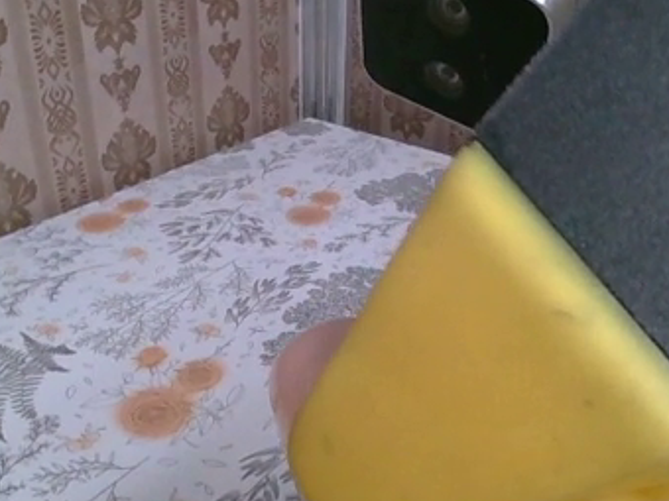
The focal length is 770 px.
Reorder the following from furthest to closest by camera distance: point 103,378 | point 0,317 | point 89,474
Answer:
point 0,317 > point 103,378 > point 89,474

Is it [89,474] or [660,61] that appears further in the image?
[89,474]

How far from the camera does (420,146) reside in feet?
2.983

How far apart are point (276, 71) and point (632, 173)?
0.857m

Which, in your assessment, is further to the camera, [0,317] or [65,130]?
[65,130]

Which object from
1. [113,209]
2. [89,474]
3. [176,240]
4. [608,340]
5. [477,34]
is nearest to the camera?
[608,340]

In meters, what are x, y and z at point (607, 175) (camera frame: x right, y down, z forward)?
(0.025, -0.007, 0.069)

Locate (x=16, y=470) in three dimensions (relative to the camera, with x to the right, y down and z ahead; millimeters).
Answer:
(-170, 118, 407)

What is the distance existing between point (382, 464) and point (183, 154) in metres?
0.767

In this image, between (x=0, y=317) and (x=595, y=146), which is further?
(x=0, y=317)

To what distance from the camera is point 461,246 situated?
2.68 inches

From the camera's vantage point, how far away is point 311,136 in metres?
0.873

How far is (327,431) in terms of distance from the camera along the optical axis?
2.94 inches

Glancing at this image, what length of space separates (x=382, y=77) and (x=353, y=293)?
41.1cm

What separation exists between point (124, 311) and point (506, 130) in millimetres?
505

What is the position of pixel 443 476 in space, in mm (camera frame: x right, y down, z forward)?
(10, 20, 68)

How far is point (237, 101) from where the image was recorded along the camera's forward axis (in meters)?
0.856

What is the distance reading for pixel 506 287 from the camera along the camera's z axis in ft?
0.216

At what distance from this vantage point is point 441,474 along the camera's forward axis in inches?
2.68

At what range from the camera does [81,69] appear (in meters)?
0.680

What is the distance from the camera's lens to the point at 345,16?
2.953 ft

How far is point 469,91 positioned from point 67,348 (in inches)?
16.35
